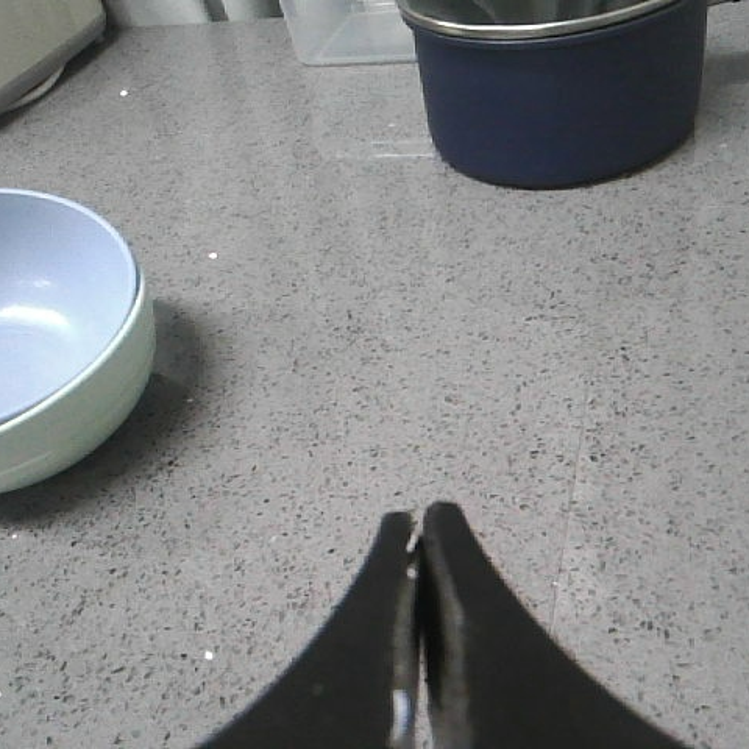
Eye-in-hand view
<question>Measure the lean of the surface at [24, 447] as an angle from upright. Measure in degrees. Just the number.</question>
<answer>11</answer>
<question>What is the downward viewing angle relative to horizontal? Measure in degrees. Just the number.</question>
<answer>44</answer>
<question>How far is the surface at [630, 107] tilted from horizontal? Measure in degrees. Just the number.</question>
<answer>86</answer>
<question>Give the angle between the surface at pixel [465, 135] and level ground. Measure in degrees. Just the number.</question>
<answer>87</answer>
